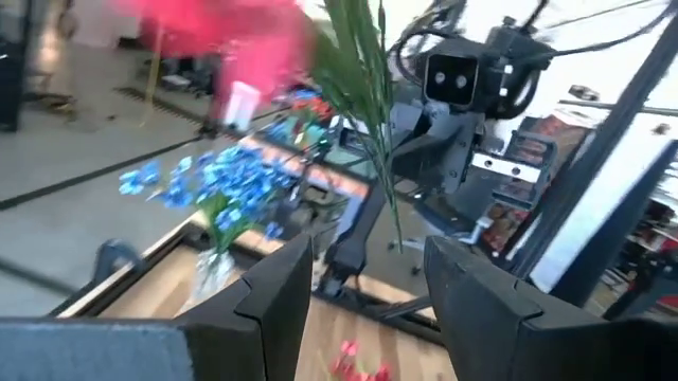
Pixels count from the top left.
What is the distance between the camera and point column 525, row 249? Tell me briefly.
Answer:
Roughly 0.734 m from the viewpoint.
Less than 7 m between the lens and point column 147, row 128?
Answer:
yes
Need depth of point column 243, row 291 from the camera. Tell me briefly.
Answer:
0.067 m or so.
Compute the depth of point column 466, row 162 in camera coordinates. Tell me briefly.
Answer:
That's 0.260 m.
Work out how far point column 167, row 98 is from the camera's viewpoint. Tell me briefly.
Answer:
4.787 m from the camera.
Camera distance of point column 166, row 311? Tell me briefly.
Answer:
Maybe 0.604 m.
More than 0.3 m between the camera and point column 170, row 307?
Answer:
yes
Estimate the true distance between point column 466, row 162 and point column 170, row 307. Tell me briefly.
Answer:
I'd say 0.584 m.
